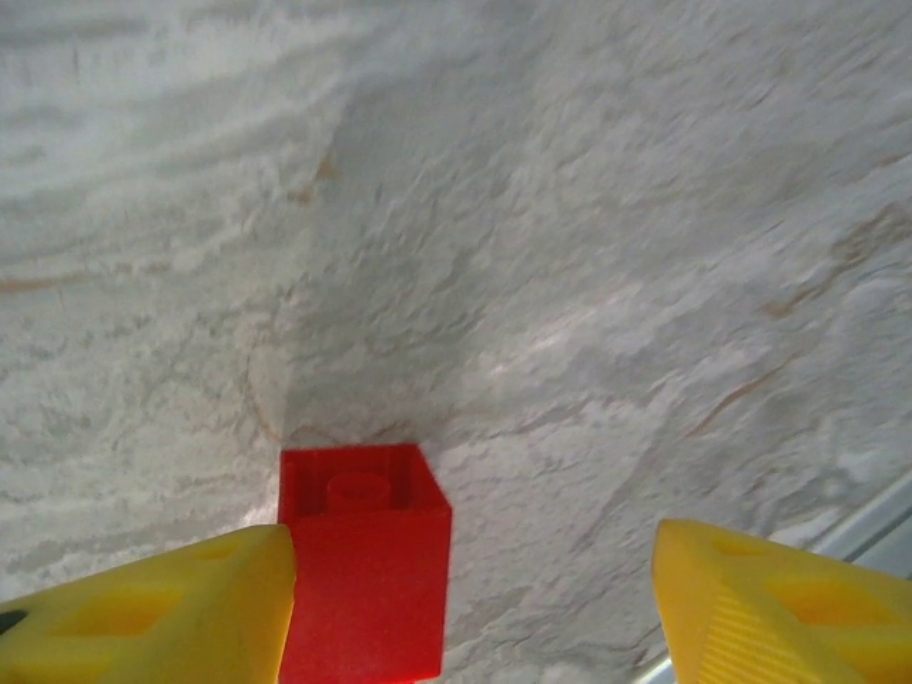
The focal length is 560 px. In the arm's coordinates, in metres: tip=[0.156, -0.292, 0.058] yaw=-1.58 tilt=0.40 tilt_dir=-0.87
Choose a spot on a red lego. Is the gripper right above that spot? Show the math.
Red lego: at (365, 512)
Going straight down, the gripper lands at: (451, 520)
Error right in the picture ≈ -0.015 m
Error up in the picture ≈ 0.002 m
Picture right, in the arm's axes = (cos(yaw), sin(yaw)) = (cos(-1.58), sin(-1.58)) = (-0.009, -1.000)
Picture up, in the arm's axes = (-sin(yaw), cos(yaw)) = (1.000, -0.009)
Move = error right × picture right + error up × picture up = -0.015 × (-0.009, -1.000) + 0.002 × (1.000, -0.009) = (0.002, 0.015) m
Target = tip + move = (0.156, -0.292) + (0.002, 0.015) = (0.158, -0.277) m
Length of the move = √(0.002² + 0.015²) = 0.015 m
Lined up (within 0.02 m)? 0.015 < 0.02, so yes
